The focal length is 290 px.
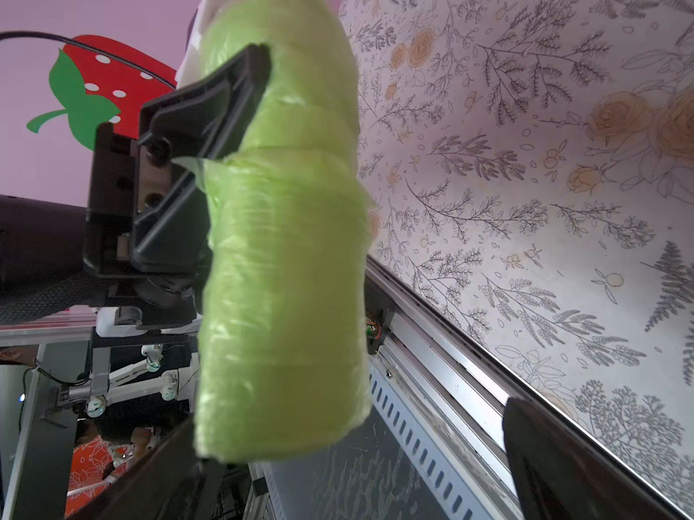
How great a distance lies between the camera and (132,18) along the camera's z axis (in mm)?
429

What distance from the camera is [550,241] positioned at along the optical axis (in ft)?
0.670

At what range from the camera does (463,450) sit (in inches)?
9.80

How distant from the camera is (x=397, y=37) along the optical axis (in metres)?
0.359

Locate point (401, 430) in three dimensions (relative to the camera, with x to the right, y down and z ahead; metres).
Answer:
(0.059, 0.169, 0.308)

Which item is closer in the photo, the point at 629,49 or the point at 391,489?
the point at 629,49

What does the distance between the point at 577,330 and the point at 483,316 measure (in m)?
0.068

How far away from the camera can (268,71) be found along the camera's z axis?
0.286 ft

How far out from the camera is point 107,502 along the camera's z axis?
0.207 feet

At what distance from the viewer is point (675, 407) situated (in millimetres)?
150

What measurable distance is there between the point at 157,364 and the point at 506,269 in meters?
1.194

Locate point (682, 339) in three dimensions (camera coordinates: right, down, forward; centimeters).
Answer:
(18.3, 4.1, 14.9)

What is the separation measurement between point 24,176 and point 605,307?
2.307 ft

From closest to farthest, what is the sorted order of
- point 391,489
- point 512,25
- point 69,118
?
point 512,25
point 391,489
point 69,118

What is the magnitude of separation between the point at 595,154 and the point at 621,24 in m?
0.077

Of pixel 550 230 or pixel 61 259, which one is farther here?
pixel 550 230

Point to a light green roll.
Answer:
[286, 271]

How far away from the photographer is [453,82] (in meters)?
0.284
